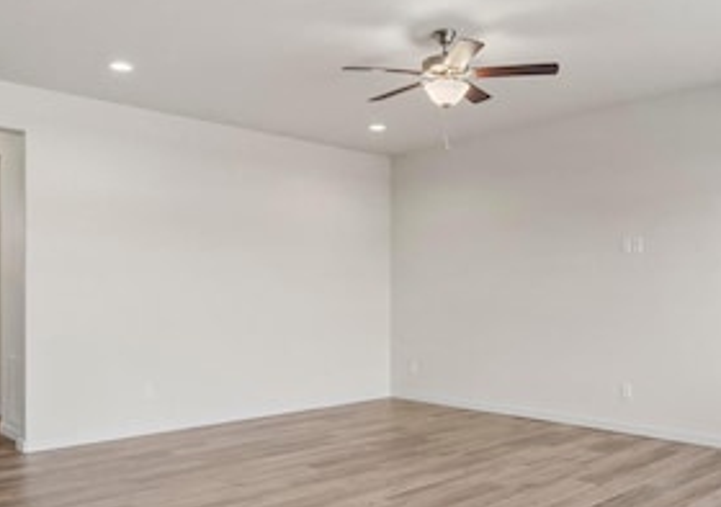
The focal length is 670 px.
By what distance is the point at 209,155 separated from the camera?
642cm

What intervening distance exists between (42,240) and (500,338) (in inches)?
168

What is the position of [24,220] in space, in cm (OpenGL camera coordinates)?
(-260, 22, -527)

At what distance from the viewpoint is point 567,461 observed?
4628mm

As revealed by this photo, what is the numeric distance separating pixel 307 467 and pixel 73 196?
2.89 metres

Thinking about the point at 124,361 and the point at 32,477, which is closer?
the point at 32,477

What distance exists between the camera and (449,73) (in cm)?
410

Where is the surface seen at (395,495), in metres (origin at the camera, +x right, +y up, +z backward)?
(0.21, -1.46, -3.85)

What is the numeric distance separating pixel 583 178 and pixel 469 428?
2487 mm

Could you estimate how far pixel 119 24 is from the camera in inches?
164

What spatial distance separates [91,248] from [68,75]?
4.34ft

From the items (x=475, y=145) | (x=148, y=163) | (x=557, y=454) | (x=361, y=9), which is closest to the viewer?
(x=361, y=9)

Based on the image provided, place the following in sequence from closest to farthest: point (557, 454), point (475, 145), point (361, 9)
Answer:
point (361, 9), point (557, 454), point (475, 145)

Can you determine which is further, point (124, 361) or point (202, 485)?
point (124, 361)

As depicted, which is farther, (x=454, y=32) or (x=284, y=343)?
(x=284, y=343)

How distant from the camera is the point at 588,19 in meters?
4.11

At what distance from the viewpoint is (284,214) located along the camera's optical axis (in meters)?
6.97

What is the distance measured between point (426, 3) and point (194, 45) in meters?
1.55

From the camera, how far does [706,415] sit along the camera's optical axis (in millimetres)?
5176

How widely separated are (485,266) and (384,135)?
1684mm

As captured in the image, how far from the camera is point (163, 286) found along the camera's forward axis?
19.5 ft

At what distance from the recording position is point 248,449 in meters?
5.08

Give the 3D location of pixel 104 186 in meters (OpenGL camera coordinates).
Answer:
(-2.12, 0.51, -5.69)
